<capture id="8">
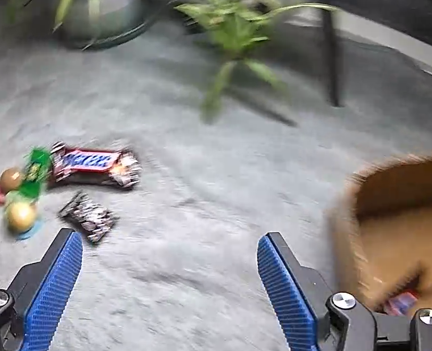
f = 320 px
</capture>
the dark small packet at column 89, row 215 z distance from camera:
250 millimetres.
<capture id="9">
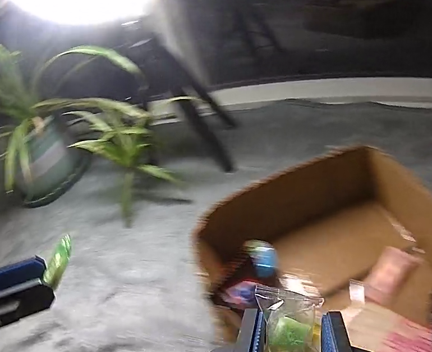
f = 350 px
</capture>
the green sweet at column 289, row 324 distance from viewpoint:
112 millimetres.
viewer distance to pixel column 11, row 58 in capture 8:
397 millimetres.
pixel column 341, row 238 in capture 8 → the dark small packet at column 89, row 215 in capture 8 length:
196 millimetres.
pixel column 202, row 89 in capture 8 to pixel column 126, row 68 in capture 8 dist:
102 millimetres.
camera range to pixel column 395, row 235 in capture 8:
231 millimetres.
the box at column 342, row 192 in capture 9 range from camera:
299 millimetres.
